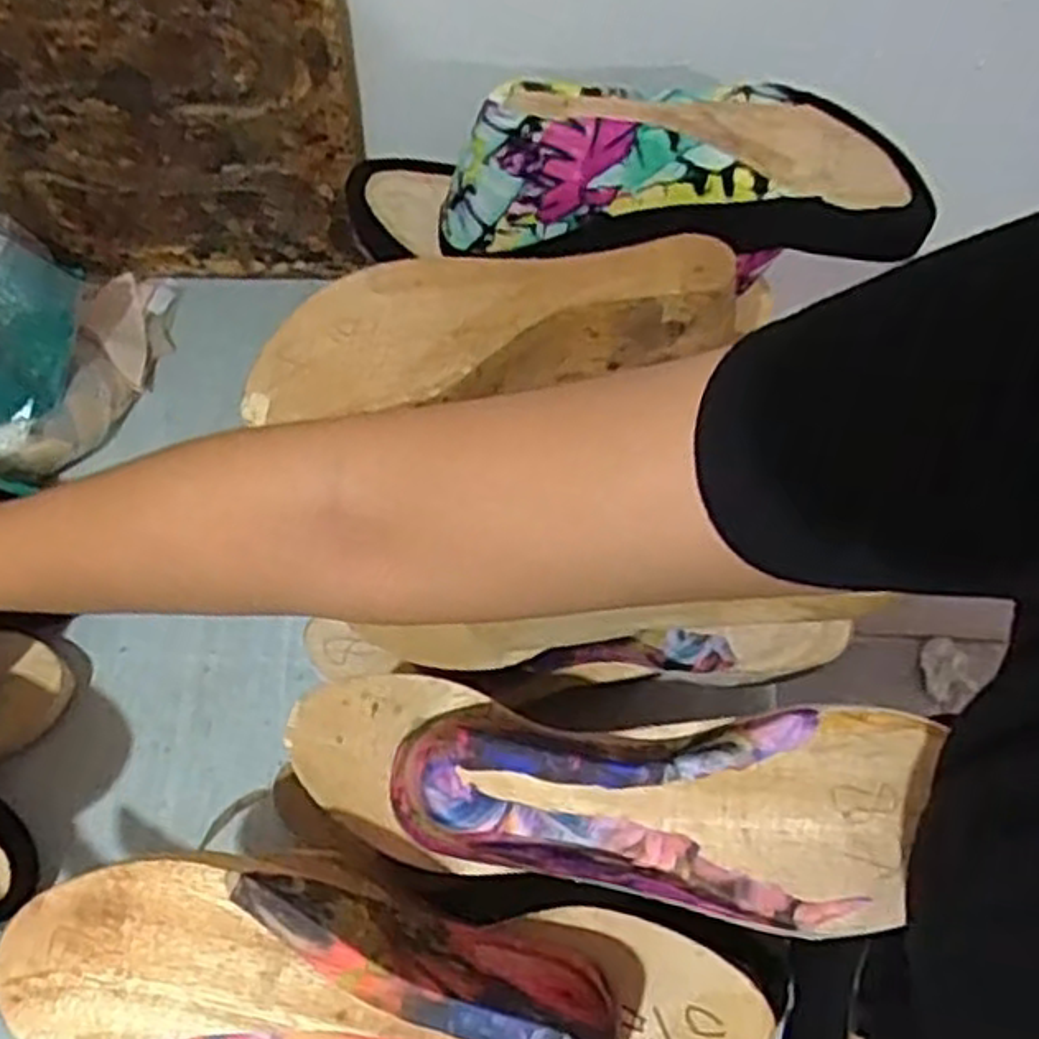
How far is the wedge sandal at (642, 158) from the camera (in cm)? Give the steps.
Endpoints: (347, 183), (927, 183)
Physical size ≈ 28.3 cm
Size in the image = 927 - 347 = 580 px
Focal length ≈ 990 px
Distance = focal length · physical size / size in the image = 990 · 28.3 / 580 = 48.3 cm
